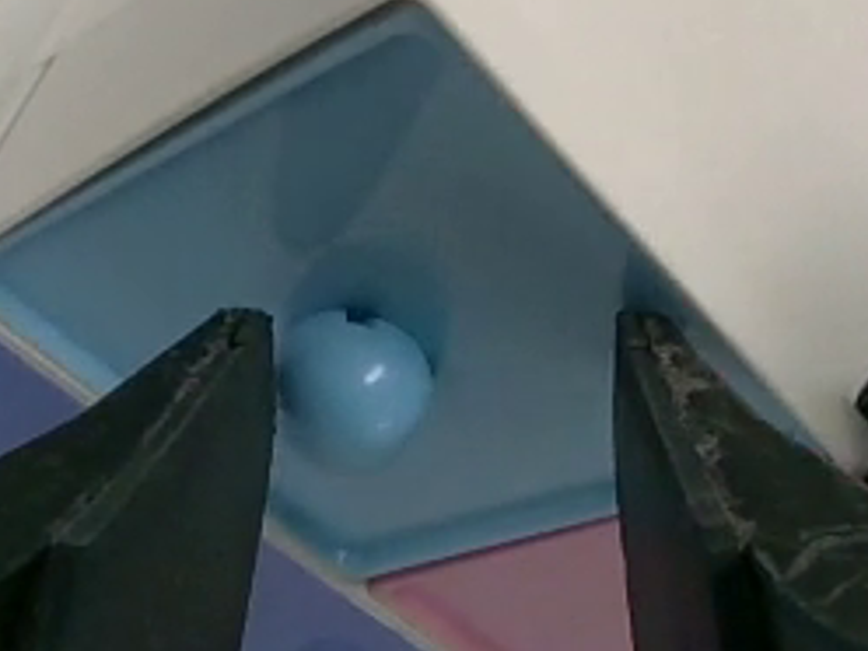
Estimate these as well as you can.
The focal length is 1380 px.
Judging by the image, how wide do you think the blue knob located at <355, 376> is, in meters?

Looks like 0.017 meters.

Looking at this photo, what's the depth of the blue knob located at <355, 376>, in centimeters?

Maybe 15.0 centimeters.

